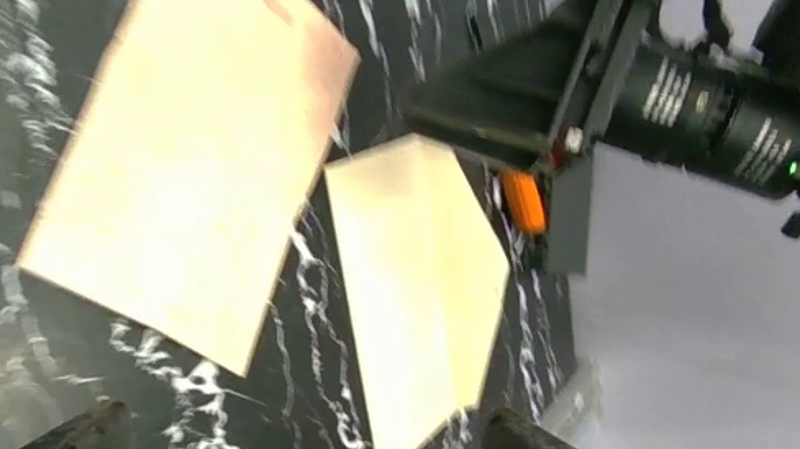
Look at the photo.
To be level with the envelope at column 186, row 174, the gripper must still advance 19.5 centimeters.
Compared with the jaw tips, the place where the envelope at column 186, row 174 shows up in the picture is higher.
